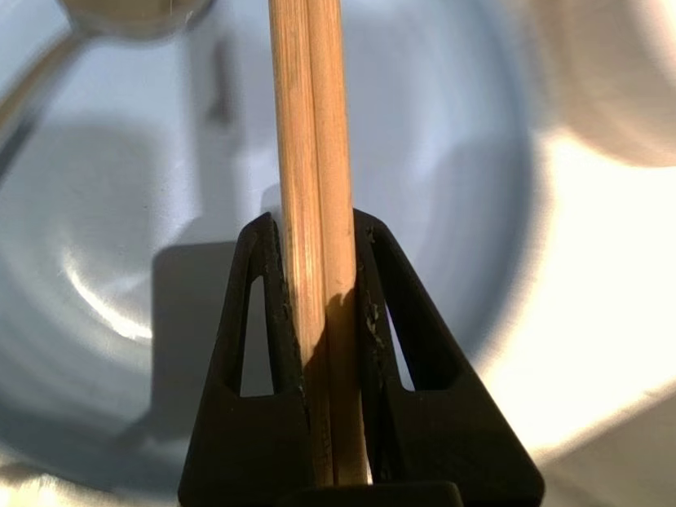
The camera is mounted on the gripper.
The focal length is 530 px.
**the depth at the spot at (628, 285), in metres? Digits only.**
0.199

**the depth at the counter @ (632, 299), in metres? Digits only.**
0.199

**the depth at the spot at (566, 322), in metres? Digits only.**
0.193

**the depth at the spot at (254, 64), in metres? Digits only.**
0.164

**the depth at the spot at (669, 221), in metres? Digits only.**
0.204

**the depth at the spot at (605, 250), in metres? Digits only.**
0.197

